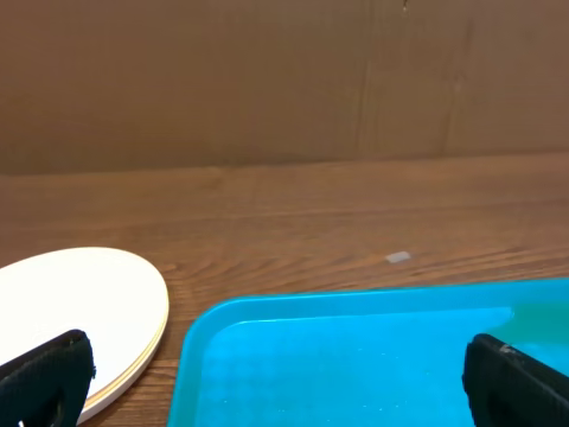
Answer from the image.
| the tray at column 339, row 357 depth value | 28.9 cm |
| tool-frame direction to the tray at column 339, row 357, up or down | down |
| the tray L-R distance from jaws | 4.6 cm to the right |
